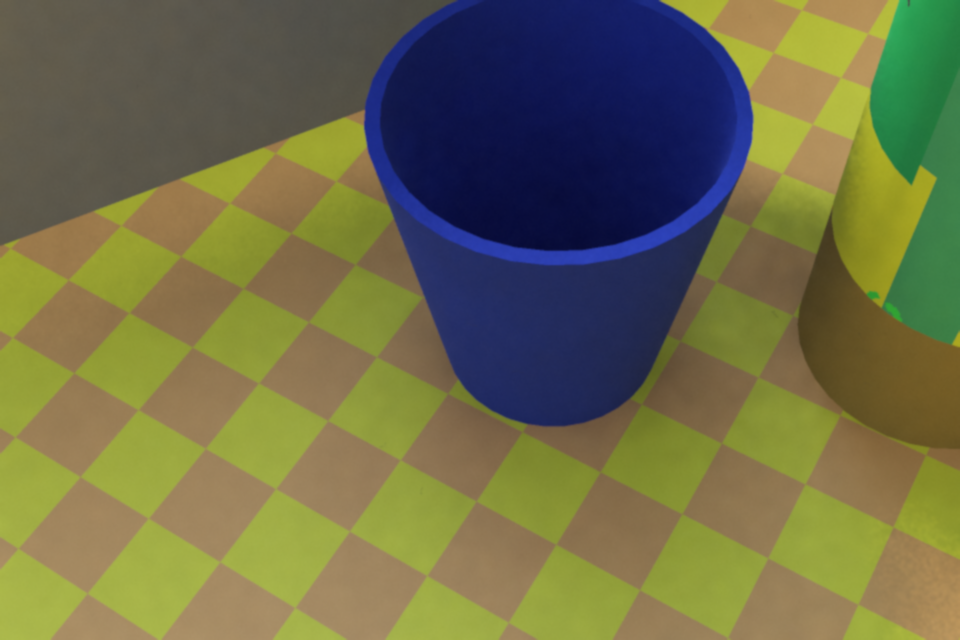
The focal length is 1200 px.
| the spot at pixel (577, 32) distance from viewpoint | 25 centimeters |
| sensor-to-spot at pixel (883, 349) distance | 25 centimeters |
| farther object (the cup at pixel (556, 174) | the spot at pixel (855, 251)) | the cup at pixel (556, 174) |
